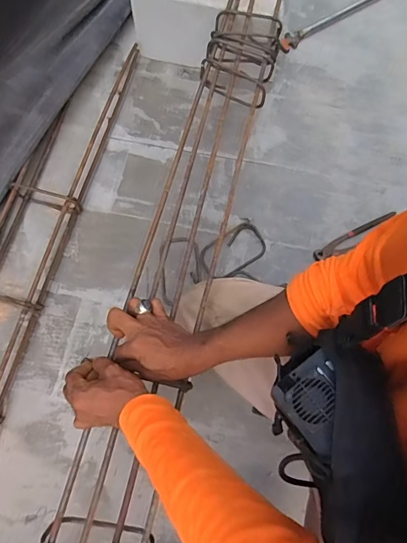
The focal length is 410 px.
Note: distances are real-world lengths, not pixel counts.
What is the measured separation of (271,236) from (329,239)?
0.430ft

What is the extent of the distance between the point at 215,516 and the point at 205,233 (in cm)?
61.0

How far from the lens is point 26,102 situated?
895 millimetres

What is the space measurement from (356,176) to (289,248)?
25.1cm

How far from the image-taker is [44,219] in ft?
3.046

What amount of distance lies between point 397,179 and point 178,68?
2.006ft

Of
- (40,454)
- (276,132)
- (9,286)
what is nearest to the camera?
(40,454)

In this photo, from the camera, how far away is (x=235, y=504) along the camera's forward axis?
409 mm

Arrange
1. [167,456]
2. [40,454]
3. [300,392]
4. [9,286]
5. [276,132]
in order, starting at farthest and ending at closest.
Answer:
[276,132] > [9,286] > [40,454] > [167,456] > [300,392]

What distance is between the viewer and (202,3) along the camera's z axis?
849 millimetres

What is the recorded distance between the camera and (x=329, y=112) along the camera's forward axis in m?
1.004

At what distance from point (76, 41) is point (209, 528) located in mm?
1003

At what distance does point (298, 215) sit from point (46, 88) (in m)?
0.635

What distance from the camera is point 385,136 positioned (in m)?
0.993

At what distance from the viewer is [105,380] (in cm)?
56.3

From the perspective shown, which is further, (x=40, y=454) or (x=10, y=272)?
(x=10, y=272)

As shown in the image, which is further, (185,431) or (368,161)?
(368,161)

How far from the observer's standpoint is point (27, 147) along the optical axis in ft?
2.913

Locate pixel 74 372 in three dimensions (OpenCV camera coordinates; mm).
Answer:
(-175, 135, 585)

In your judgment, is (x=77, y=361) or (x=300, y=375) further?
(x=77, y=361)

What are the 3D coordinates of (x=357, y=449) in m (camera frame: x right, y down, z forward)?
(0.131, 0.148, 0.358)

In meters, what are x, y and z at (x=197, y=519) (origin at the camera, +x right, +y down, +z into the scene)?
(-0.005, 0.228, 0.406)

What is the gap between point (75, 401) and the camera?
56.0 centimetres
